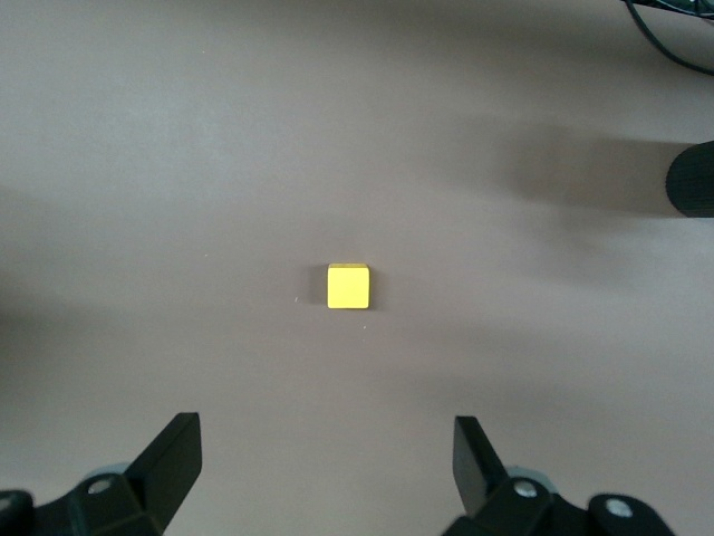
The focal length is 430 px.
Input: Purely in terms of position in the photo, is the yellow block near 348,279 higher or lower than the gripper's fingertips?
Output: Higher.
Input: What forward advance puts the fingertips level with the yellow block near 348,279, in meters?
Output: About 0.361 meters.
